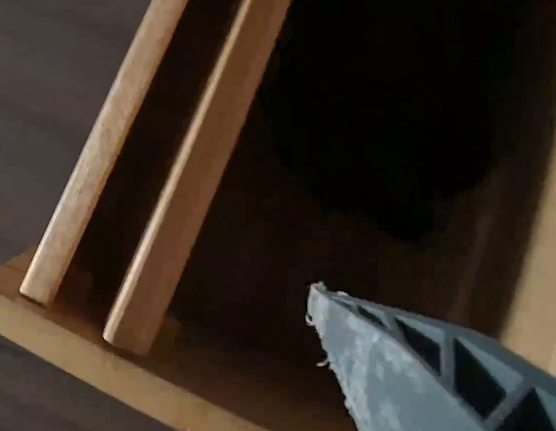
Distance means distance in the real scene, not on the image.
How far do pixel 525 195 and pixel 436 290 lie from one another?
0.072m

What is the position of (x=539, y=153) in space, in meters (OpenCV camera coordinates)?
(0.138, -0.031, 0.275)

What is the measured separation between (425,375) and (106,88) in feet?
3.181

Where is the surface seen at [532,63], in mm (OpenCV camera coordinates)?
(153, -87, 304)

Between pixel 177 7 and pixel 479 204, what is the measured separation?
0.203 meters

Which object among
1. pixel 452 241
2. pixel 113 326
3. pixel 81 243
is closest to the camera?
pixel 113 326

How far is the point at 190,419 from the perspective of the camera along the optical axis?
0.170 m

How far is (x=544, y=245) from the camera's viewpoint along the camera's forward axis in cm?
25.1

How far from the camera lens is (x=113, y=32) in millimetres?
941

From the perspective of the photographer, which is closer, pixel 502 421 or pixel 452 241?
pixel 502 421

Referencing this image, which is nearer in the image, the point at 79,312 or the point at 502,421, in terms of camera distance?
the point at 502,421

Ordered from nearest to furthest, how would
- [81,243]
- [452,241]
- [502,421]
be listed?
[502,421]
[81,243]
[452,241]

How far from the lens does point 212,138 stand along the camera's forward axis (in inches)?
7.13

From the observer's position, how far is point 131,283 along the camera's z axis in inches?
6.66

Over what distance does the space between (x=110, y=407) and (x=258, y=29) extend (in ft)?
2.986

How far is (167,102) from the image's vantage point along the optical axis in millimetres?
213

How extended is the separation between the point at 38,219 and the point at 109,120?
0.811 meters

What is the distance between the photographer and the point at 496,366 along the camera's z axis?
8.0 cm

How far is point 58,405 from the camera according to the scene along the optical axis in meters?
0.892

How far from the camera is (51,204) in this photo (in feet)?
2.994

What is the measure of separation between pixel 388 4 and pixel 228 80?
0.159m

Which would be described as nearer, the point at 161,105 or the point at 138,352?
the point at 138,352

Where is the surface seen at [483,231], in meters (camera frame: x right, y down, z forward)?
(0.114, 0.009, 0.293)
